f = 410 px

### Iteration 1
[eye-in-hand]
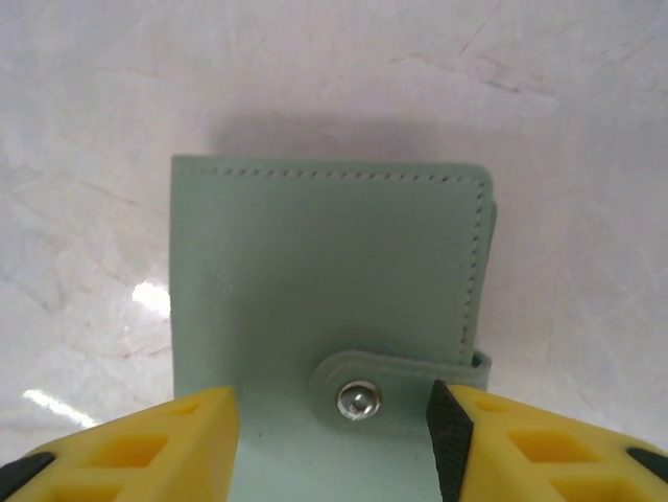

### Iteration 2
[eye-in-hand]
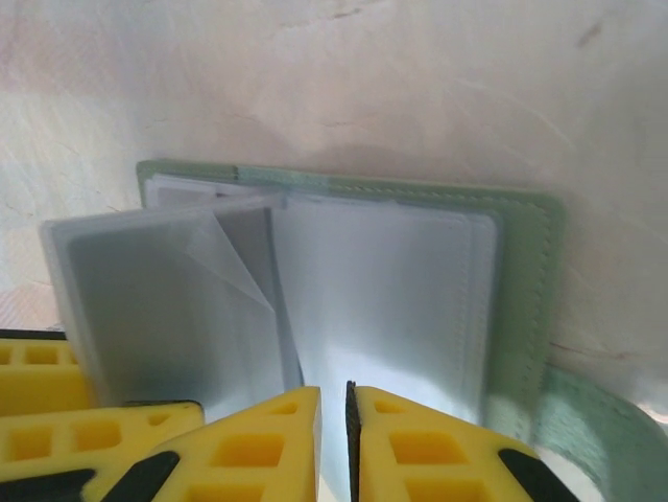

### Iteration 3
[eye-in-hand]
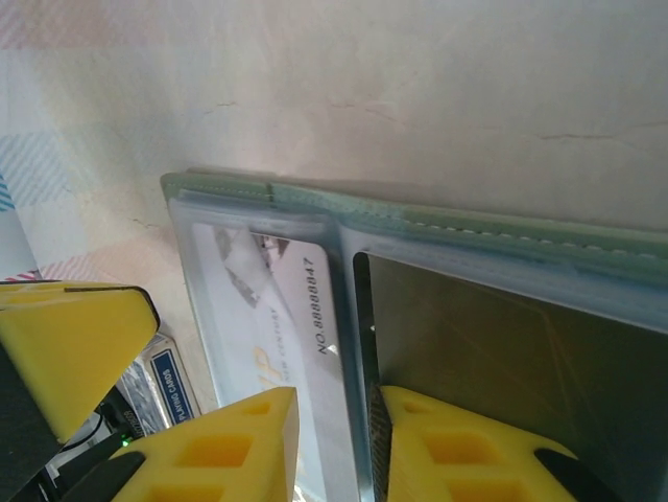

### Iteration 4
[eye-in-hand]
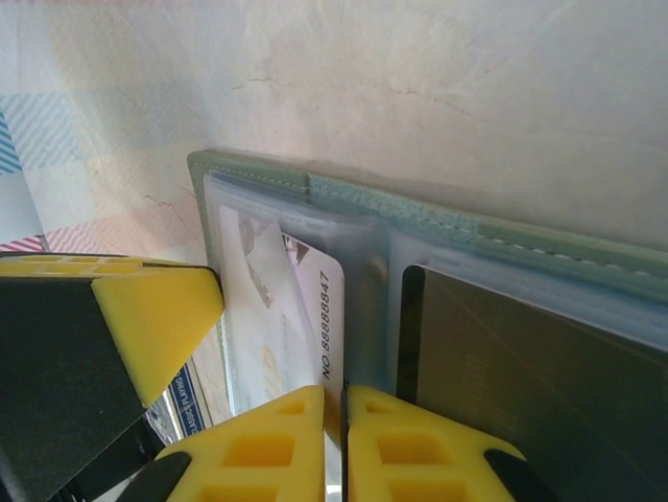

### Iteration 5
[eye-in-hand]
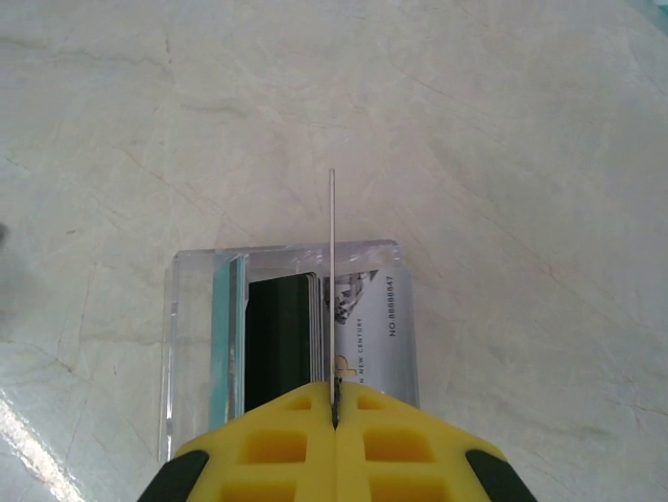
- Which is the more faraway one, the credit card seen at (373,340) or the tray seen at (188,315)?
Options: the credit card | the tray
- the tray
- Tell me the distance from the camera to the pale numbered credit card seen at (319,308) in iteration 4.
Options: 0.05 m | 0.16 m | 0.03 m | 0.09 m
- 0.09 m
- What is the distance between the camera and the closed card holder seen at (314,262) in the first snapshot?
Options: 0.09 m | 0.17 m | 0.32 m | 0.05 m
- 0.09 m
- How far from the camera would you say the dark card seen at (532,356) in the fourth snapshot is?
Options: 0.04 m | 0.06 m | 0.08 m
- 0.06 m
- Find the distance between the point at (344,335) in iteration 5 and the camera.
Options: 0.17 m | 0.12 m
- 0.17 m
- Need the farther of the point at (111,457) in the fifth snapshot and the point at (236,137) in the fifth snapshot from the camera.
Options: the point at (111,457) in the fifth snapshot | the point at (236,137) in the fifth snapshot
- the point at (236,137) in the fifth snapshot
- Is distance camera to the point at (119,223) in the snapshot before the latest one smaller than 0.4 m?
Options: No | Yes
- Yes
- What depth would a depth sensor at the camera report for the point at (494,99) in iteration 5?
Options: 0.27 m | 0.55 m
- 0.27 m
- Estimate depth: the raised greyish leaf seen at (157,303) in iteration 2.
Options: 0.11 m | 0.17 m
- 0.11 m
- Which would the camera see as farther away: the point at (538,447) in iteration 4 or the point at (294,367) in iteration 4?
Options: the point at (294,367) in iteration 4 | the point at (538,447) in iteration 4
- the point at (294,367) in iteration 4
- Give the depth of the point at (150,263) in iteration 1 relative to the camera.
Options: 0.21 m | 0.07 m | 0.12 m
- 0.12 m
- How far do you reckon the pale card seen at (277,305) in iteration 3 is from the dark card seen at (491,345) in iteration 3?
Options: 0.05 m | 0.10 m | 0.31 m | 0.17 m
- 0.05 m
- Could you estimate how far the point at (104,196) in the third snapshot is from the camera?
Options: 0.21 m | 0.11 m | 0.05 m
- 0.21 m
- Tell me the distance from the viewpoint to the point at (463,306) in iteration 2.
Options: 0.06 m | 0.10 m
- 0.10 m
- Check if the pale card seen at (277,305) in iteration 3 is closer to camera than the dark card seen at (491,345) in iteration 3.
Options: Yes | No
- No
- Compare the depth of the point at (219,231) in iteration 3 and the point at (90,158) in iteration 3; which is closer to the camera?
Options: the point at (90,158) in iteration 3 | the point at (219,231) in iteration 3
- the point at (219,231) in iteration 3
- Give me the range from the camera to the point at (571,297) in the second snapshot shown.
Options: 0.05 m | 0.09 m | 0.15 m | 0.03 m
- 0.09 m
